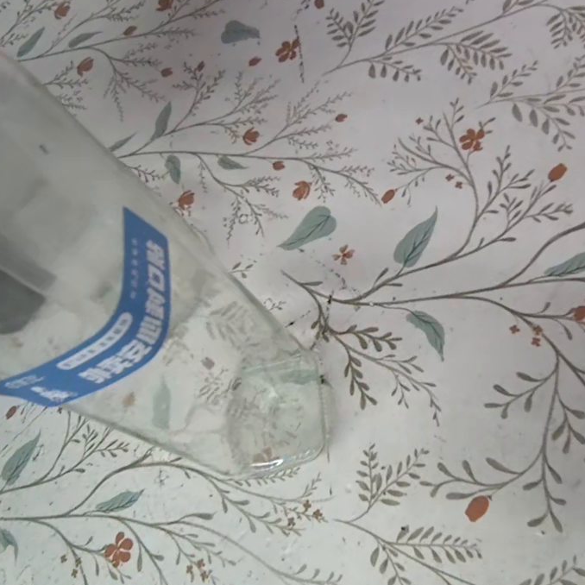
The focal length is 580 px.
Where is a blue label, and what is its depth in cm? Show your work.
Location: (121, 348)
Endpoints: (48, 405), (167, 244)
Apparent size = sqrt((167 - 48)^2 + (405 - 244)^2) = 200 px
True size: about 5.6 cm
Depth = focal length * true size / apparent size = 580 * 5.6 / 200 = 16.2 cm
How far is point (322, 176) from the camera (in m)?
0.330
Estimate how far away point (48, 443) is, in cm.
32.8
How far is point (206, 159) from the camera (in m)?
0.363
